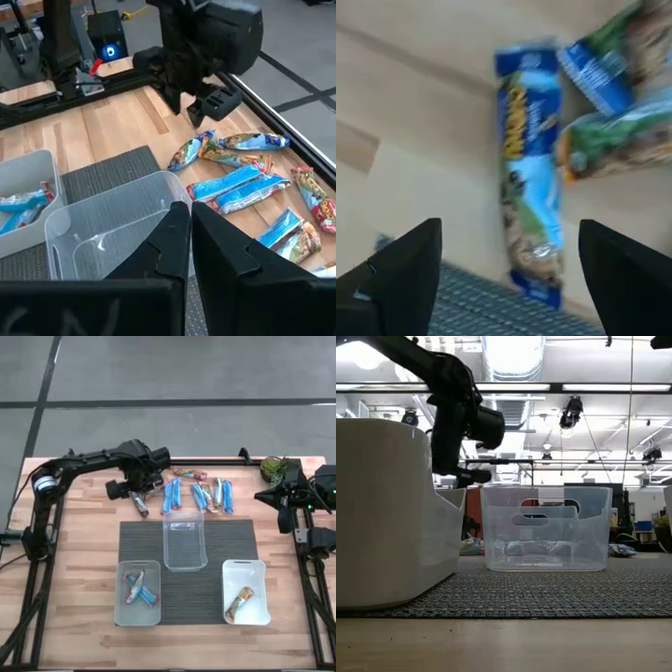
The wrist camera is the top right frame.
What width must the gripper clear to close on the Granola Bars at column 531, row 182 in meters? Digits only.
0.028
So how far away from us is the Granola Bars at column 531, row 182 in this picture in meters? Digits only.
0.159
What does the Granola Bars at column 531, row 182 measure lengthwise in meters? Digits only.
0.130
